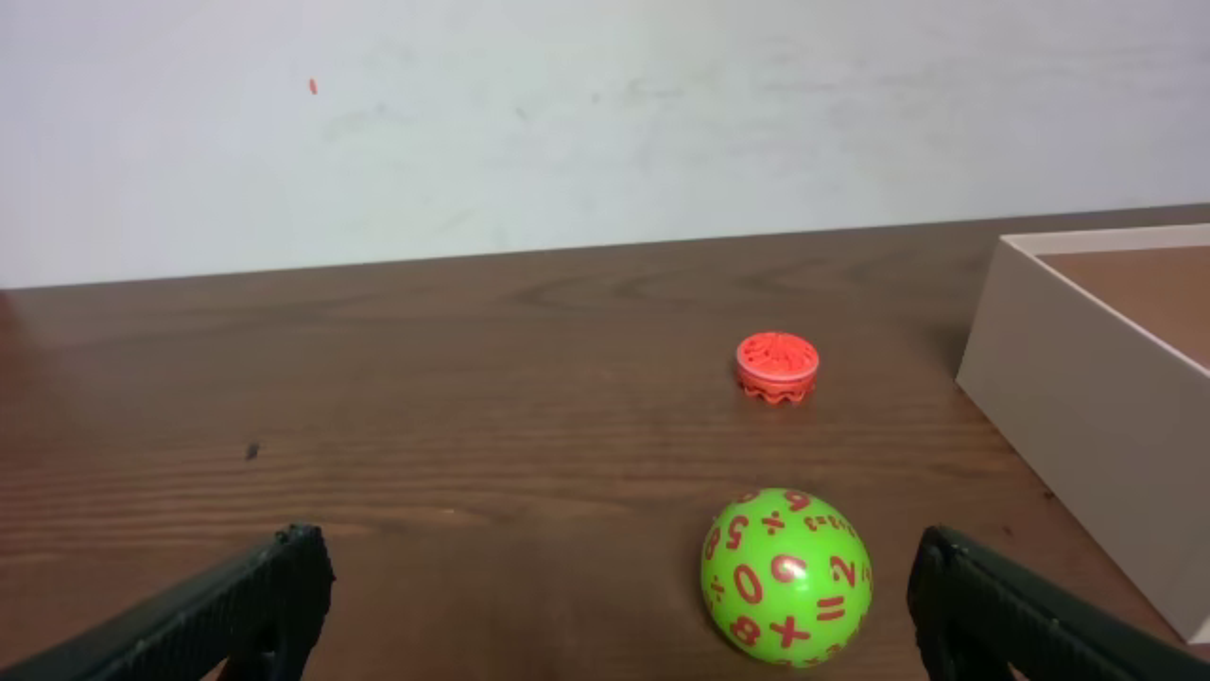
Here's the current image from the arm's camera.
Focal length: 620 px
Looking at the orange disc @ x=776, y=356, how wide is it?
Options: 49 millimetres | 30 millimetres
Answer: 49 millimetres
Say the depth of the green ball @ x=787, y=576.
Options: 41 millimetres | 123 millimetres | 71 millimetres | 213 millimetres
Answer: 213 millimetres
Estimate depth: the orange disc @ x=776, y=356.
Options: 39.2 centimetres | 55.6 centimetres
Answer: 39.2 centimetres
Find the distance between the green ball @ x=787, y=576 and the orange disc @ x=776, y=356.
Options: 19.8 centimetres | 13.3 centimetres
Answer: 19.8 centimetres
